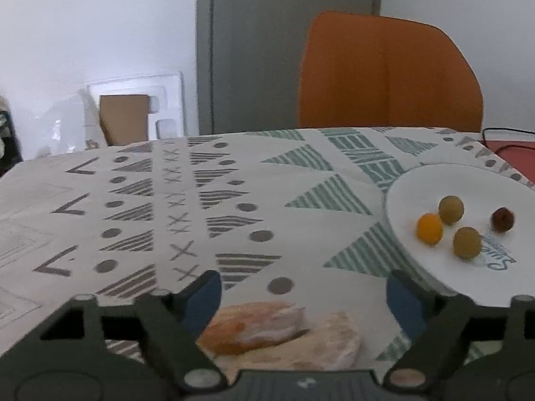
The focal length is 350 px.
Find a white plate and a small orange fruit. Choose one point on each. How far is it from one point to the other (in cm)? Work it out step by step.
White plate: at (506, 268), depth ≈ 27.1 cm
Small orange fruit: at (427, 226), depth ≈ 28.8 cm
Gap in the image plane ≈ 8.3 cm
Depth gap = 28.8 - 27.1 = 1.7 cm
Straight-line distance = √(gap in the image plane² + depth gap²) = √(8.3² + 1.7²) = 8.5 cm
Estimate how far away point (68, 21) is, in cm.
116.3
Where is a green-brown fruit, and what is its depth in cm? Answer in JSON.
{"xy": [467, 241], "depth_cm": 27.1}
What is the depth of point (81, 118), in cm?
125.0
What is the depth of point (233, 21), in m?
1.425
